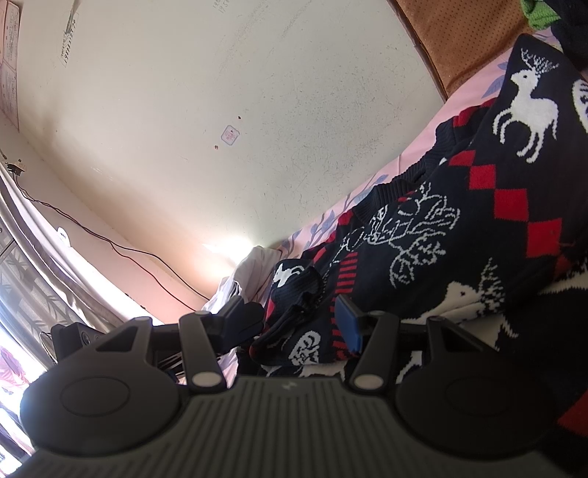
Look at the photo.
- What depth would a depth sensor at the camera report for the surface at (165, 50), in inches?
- 13.5 inches from the camera.
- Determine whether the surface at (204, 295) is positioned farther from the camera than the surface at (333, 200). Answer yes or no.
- Yes.
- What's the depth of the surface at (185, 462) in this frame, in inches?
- 1.3 inches or so.
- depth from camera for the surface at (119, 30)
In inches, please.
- Roughly 12.7 inches from the viewpoint.
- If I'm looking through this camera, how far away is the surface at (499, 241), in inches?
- Estimated at 4.1 inches.
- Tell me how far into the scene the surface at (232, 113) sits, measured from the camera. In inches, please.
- The depth is 15.7 inches.
